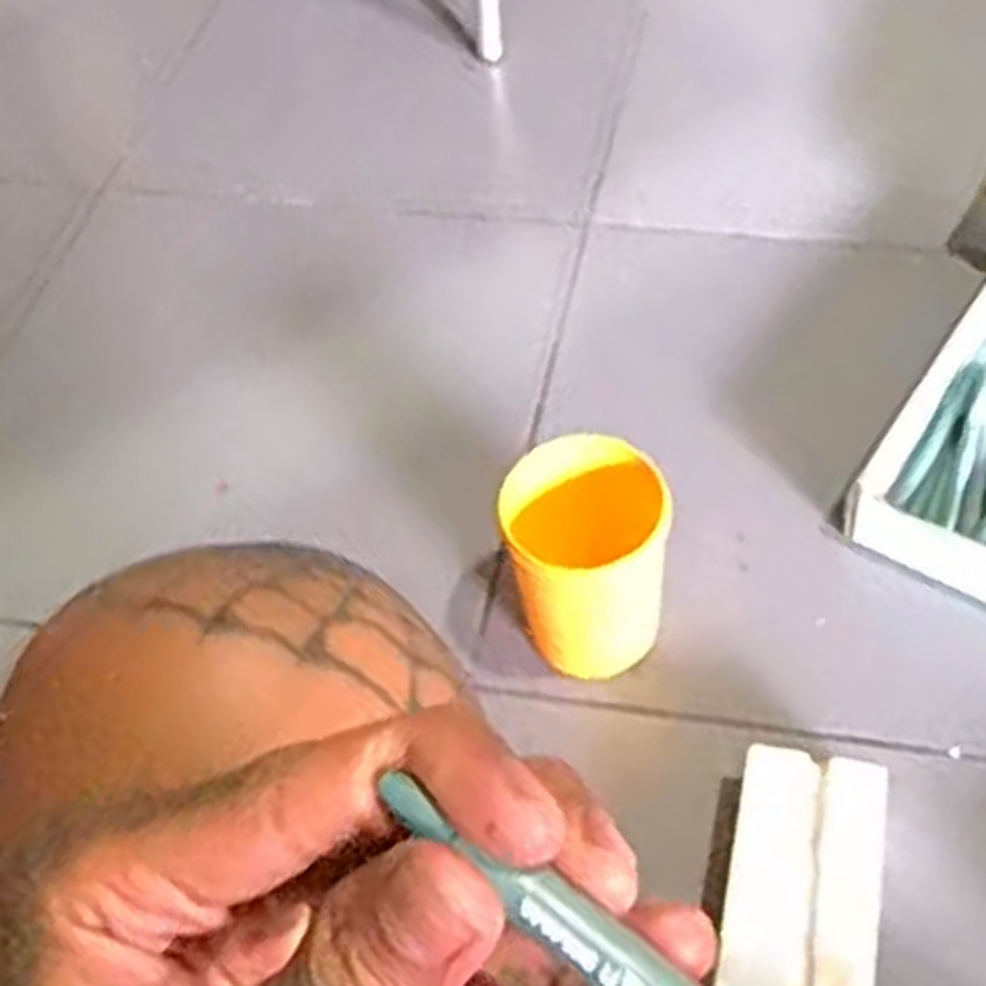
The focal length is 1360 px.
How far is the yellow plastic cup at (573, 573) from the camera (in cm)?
74.7
